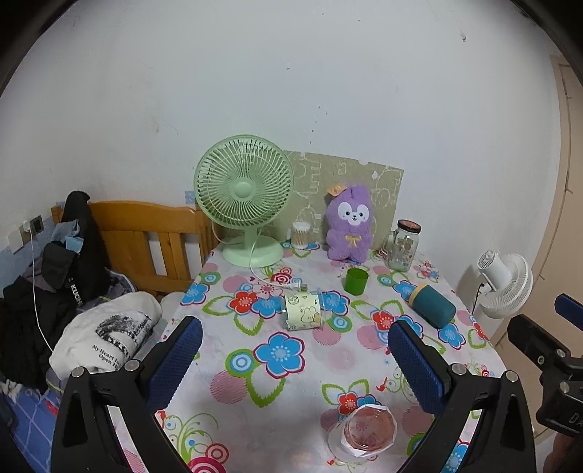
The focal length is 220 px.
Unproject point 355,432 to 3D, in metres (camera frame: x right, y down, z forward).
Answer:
(0.085, 0.245, 0.226)

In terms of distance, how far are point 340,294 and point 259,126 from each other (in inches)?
20.07

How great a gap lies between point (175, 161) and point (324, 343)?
0.666 m

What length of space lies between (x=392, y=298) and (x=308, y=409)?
0.342m

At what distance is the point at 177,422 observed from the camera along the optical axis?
0.688ft

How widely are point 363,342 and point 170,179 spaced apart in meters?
0.716

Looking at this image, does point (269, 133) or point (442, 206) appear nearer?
point (269, 133)

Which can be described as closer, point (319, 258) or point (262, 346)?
point (262, 346)

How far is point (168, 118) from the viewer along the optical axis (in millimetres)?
531

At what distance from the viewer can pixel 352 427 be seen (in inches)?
9.16

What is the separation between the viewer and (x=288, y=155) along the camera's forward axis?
611mm

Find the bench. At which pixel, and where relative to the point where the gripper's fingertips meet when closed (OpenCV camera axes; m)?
(133,216), offset (-0.567, -0.167, 0.512)

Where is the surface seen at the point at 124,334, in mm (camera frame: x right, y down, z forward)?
(-413, 196, 405)

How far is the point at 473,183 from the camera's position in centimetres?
61.8

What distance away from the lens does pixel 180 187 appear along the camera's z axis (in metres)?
0.641

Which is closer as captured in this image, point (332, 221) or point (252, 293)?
point (252, 293)

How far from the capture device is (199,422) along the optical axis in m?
0.219

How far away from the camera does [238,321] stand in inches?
15.99
